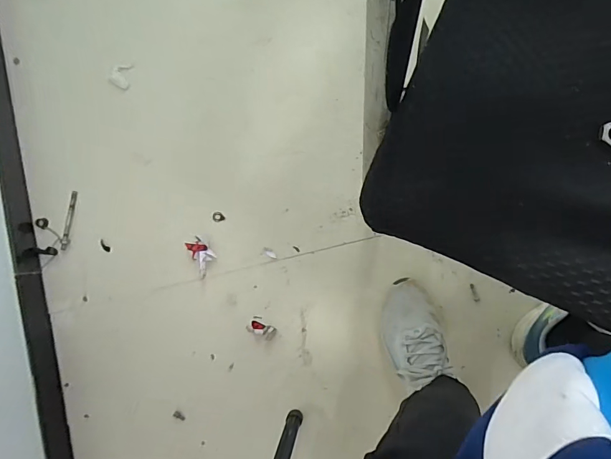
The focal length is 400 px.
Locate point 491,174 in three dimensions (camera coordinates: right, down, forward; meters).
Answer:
(0.124, -0.037, 0.250)

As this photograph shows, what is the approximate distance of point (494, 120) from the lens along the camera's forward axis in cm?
25.1

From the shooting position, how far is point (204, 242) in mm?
777

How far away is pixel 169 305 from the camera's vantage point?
0.784m

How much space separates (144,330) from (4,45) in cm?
58.5

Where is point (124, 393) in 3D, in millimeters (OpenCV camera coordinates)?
(-324, 301, 814)

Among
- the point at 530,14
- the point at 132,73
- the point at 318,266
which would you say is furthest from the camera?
the point at 132,73

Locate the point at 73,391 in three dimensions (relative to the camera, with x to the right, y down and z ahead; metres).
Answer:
(-0.420, 0.300, 0.832)

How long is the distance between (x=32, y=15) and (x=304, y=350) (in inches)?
32.48

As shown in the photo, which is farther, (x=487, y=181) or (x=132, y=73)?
(x=132, y=73)

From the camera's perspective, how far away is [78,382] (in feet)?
2.751

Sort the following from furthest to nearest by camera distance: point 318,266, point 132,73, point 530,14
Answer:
point 132,73, point 318,266, point 530,14

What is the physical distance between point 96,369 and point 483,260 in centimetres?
80.3

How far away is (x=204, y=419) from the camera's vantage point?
78.2 cm

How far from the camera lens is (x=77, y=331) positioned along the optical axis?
0.843 m

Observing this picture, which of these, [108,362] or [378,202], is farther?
[108,362]

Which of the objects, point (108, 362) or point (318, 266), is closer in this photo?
point (318, 266)

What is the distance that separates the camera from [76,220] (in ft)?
2.757

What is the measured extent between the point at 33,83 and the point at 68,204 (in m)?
0.253

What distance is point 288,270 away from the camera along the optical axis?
0.754 meters

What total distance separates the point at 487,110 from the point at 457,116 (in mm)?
20

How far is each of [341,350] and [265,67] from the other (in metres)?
0.554

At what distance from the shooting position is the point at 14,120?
0.853 metres
